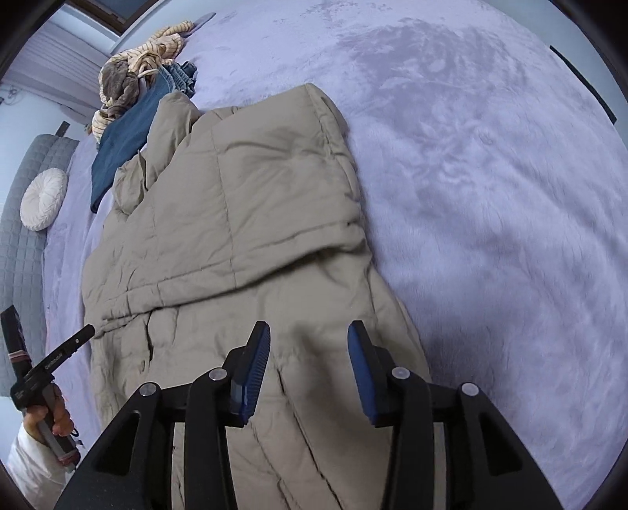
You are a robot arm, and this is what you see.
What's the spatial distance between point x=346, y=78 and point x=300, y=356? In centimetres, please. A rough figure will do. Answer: 28 cm
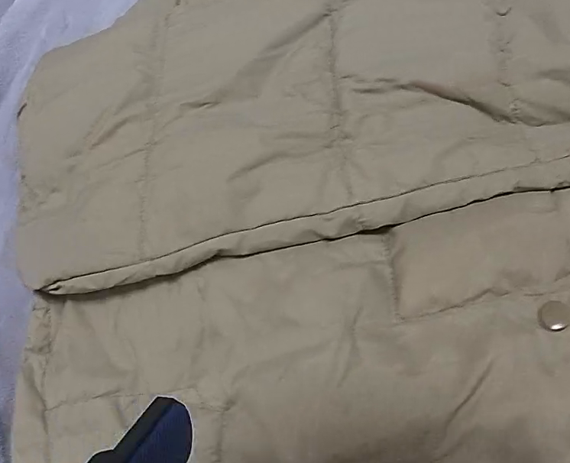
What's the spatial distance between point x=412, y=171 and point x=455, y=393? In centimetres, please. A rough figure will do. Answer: 10 cm
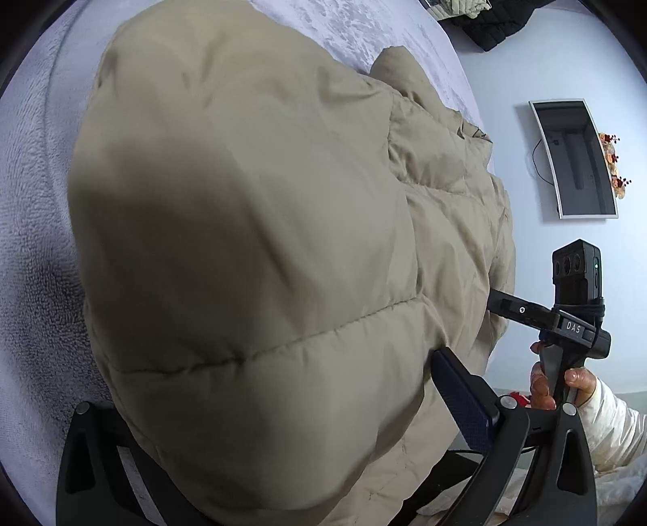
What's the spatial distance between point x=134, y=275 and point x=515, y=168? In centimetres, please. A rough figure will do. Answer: 166 cm
